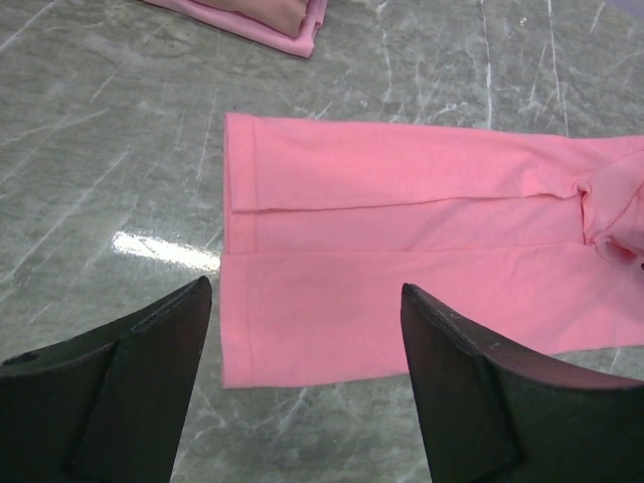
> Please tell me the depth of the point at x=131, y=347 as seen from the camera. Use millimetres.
88 millimeters
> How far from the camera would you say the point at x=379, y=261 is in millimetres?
362 millimeters
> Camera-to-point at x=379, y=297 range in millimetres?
356 millimeters
